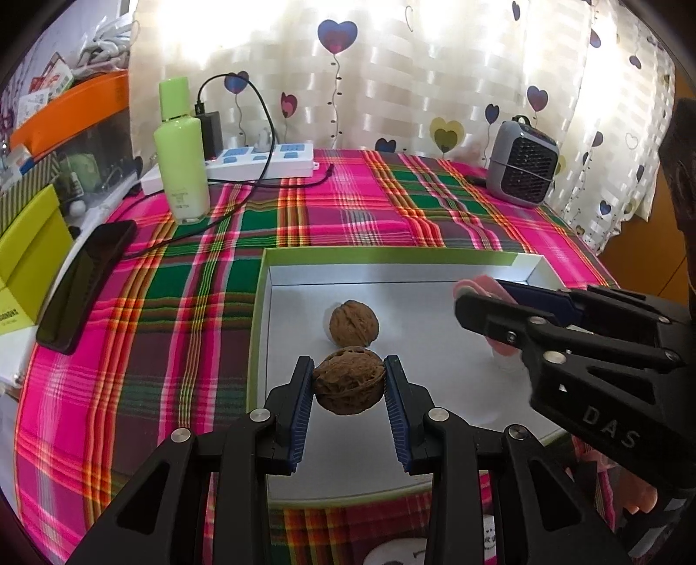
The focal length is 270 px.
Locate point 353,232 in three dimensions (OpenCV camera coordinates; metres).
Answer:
(0.005, -0.059, 0.244)

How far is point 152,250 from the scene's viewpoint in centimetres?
20.5

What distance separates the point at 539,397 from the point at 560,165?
733mm

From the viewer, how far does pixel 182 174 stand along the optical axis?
0.20m

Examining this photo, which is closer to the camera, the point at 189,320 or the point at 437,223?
the point at 189,320

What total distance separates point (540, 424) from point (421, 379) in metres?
0.10

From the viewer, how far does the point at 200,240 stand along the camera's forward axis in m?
0.22

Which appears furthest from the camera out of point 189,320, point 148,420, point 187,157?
point 187,157

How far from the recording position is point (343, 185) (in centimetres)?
31.2

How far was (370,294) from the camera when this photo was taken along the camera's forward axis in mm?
193

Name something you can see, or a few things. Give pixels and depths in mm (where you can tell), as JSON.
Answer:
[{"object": "brown walnut", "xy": [348, 380], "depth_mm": 102}, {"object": "white power strip", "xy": [261, 161], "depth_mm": 293}, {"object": "plaid cloth", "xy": [196, 304], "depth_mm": 173}, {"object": "green bottle", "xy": [181, 152], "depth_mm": 183}, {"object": "grey heater", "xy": [520, 163], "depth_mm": 298}, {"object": "black phone", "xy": [83, 287]}]

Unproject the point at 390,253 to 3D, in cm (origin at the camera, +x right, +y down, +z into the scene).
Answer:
(2.9, -2.9, 18.0)

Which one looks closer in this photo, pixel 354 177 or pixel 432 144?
pixel 354 177

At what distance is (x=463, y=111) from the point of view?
39.5 cm

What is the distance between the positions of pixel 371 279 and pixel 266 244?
3.77 inches

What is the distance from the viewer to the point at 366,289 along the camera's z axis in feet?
0.64

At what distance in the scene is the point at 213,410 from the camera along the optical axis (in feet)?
0.42

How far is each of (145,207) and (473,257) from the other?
0.38 metres
